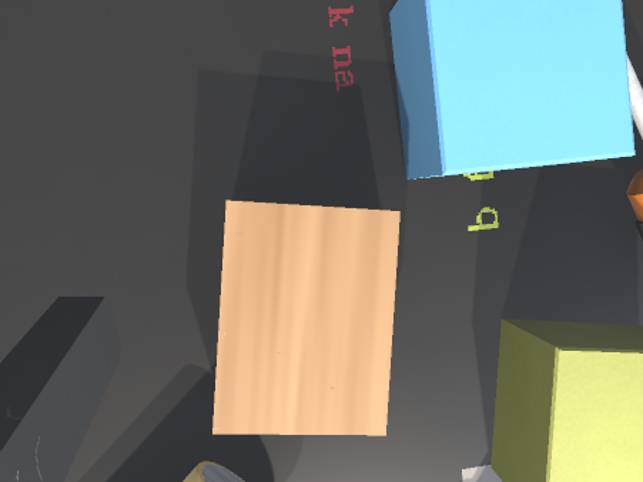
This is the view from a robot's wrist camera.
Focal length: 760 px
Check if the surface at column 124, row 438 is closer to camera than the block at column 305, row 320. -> No
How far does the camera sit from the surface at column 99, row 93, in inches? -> Approximately 6.9 inches.
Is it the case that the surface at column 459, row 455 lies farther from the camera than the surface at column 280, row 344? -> Yes
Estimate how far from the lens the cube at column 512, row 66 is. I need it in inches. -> Looks like 5.6 inches.
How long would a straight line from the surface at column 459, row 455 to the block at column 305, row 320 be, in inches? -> Close to 2.4 inches.
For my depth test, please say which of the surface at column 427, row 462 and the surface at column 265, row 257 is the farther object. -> The surface at column 427, row 462 is the farther one.
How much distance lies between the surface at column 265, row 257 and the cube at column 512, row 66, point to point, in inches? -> Close to 2.4 inches.
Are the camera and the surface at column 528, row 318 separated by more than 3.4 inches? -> Yes
